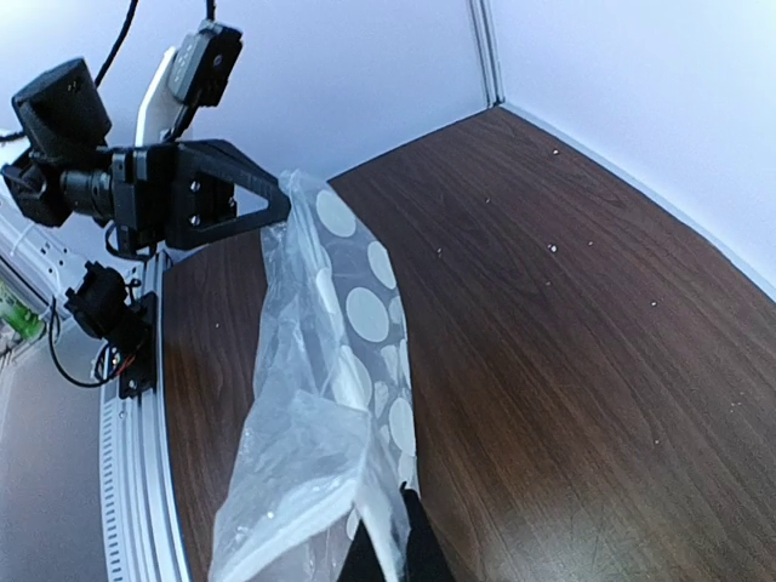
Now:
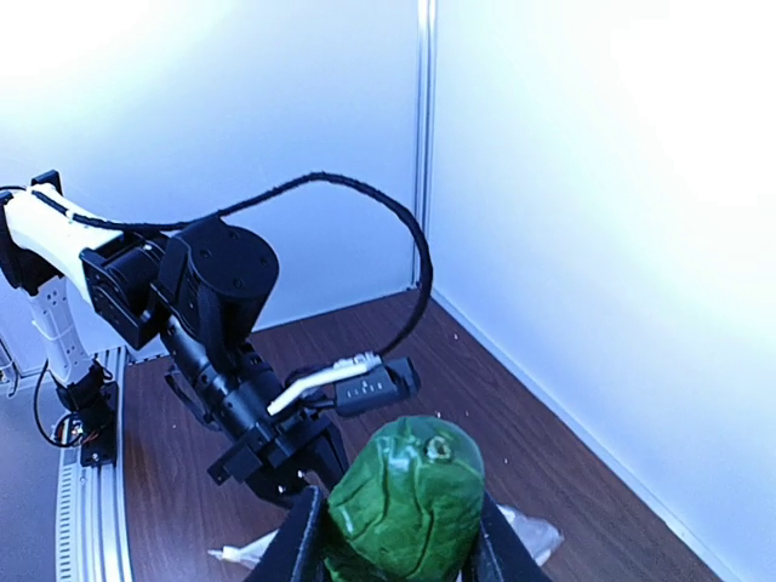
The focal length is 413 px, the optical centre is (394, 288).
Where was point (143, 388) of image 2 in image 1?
[182, 290]
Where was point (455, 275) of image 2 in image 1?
[539, 81]
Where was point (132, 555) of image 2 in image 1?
[177, 499]
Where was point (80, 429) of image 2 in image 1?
[119, 357]
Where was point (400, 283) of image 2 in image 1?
[475, 104]
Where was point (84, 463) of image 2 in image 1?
[122, 395]
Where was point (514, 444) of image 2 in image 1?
[660, 279]
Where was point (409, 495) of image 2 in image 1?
moved
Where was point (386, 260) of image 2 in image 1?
[451, 80]
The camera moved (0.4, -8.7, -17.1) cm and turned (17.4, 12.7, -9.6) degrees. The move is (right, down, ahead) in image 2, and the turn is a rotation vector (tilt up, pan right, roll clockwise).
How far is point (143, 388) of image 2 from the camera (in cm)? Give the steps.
Match in image 1: (182, 290)
Lens distortion: too large to triangulate
Estimated depth ≈ 67.1 cm
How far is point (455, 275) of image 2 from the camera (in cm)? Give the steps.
Match in image 1: (539, 81)
Lens distortion: too large to triangulate
Estimated depth ≈ 90.4 cm
